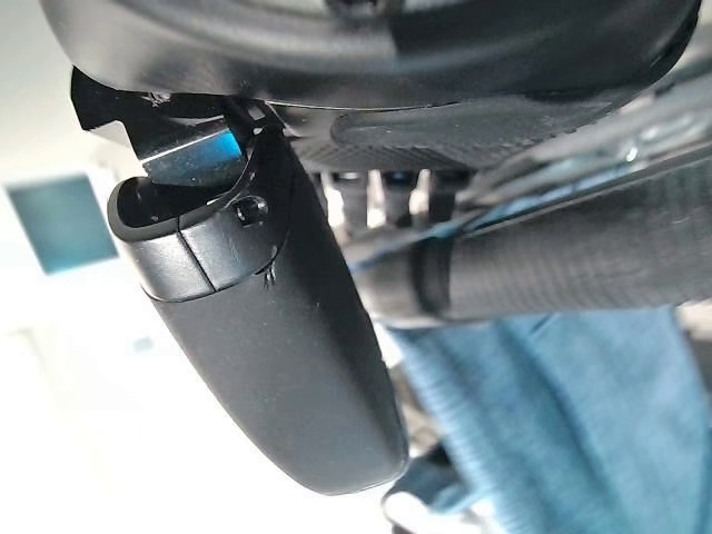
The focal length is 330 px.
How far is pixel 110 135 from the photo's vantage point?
65 mm

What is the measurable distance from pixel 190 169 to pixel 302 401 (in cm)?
5.9

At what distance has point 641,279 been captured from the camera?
131 mm

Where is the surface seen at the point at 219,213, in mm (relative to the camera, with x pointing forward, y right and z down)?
(64, -26, -12)

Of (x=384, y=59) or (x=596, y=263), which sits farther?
(x=596, y=263)

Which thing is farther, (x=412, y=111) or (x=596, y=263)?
(x=596, y=263)

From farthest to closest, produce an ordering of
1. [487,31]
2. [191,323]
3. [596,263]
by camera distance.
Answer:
[596,263]
[191,323]
[487,31]

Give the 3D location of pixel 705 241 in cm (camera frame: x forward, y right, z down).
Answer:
(11.8, 12.4, -1.3)

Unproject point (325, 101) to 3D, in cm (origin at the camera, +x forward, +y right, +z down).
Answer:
(6.4, -0.6, -3.3)

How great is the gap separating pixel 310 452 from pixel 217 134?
0.268 ft

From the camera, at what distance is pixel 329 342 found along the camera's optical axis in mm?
80

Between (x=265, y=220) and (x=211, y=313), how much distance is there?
0.078 ft

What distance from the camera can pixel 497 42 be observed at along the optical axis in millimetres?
52

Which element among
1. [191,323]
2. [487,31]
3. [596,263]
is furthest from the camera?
[596,263]

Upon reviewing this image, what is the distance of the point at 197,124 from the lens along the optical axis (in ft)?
0.21

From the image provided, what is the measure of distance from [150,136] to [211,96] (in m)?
0.01

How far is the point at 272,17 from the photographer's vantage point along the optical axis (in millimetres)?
51

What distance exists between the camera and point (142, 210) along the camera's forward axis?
6.8cm

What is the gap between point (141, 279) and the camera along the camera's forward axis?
0.230 feet

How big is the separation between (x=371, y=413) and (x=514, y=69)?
0.268 ft

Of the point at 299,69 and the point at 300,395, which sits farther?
the point at 300,395

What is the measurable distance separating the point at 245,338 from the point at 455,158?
0.236ft

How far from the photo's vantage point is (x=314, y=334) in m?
0.08
